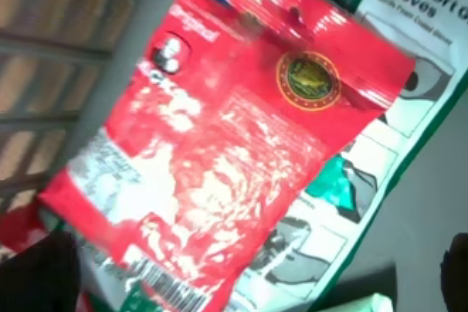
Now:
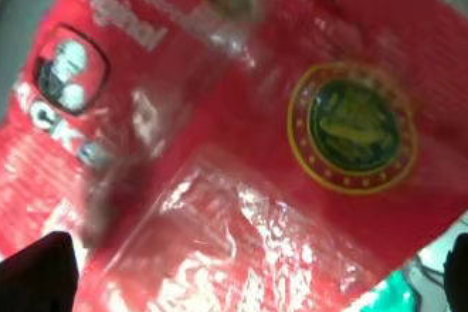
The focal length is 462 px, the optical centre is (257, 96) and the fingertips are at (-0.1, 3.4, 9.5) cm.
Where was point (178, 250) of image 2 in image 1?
[221, 142]
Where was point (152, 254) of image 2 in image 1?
[208, 145]
